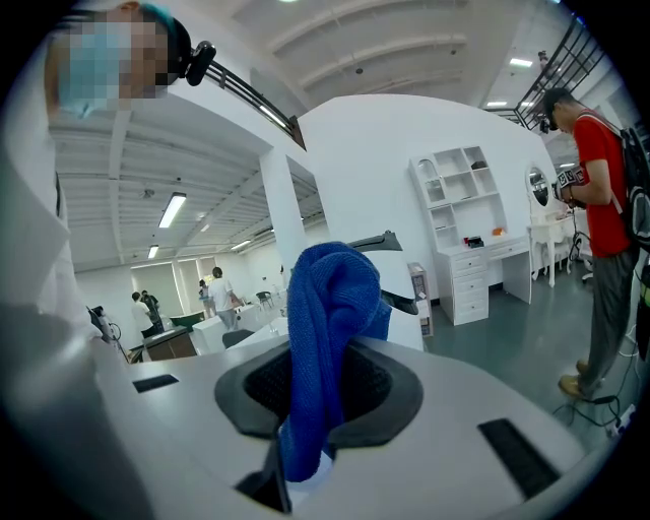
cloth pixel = column 328, row 335
